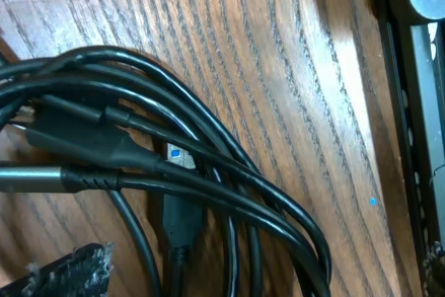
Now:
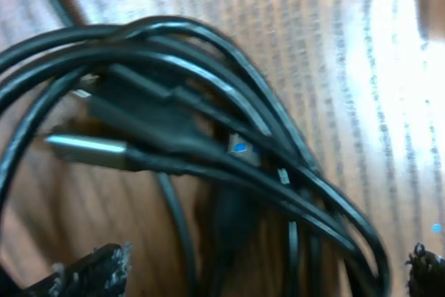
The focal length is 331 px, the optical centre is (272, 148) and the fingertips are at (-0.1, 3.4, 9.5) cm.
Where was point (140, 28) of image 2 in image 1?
[67, 60]
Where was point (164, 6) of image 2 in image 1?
[89, 38]
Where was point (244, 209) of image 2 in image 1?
[188, 209]
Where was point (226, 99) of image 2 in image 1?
[156, 113]
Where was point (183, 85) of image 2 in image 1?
[113, 105]
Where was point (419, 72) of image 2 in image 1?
[328, 65]
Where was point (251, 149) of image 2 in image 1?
[185, 154]
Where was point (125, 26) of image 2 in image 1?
[53, 60]
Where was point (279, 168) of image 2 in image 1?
[213, 168]
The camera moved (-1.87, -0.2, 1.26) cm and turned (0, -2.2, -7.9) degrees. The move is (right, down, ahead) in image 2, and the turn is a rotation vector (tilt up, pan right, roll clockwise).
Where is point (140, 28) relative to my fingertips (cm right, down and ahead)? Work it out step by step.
Same point in image 1: (67, 60)
Lens distortion: small
Corrected for the turn = (67, 60) rotated by (0, 2.2, 7.9) degrees = (98, 36)
Disparity in x = 98 − 140 = -42 px
Pixels from centre = 98 − 272 = -174 px
Depth = (focal length × move right − pixels from centre × move ahead) / disparity = (331 × (-1.87) − (-174) × 1.26) / (-42) = (-618.97 − (-219.24)) / (-42) = -399.73 / (-42) = 9.5 cm
Right of the camera = (x − centre x) × depth / focal length = (140 − 272) × 9.5 / 331 = -3.8 cm
Down from the camera = (y − centre y) × depth / focal length = (28 − 148) × 9.5 / 331 = -3.4 cm
From the fingertips = (right, down, depth) − fingertips = (-3.8, -3.4, 9.5) − (-0.1, 3.4, 9.5) = (-3.7, -6.8, 0.0) cm
Would closing now pinch that exact spot? no
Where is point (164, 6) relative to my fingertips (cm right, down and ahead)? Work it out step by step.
Same point in image 1: (89, 38)
Lens distortion: small
Corrected for the turn = (89, 38) rotated by (0, 2.2, 7.9) degrees = (122, 17)
Disparity in x = 122 − 164 = -42 px
Pixels from centre = 122 − 272 = -150 px
Depth = (focal length × move right − pixels from centre × move ahead) / disparity = (331 × (-1.87) − (-150) × 1.26) / (-42) = (-618.97 − (-189)) / (-42) = -429.97 / (-42) = 10.2 cm
Right of the camera = (x − centre x) × depth / focal length = (164 − 272) × 10.2 / 331 = -3.3 cm
Down from the camera = (y − centre y) × depth / focal length = (6 − 148) × 10.2 / 331 = -4.4 cm
From the fingertips = (right, down, depth) − fingertips = (-3.3, -4.4, 10.2) − (-0.1, 3.4, 9.5) = (-3.2, -7.8, 0.7) cm
Would closing now pinch that exact spot? no
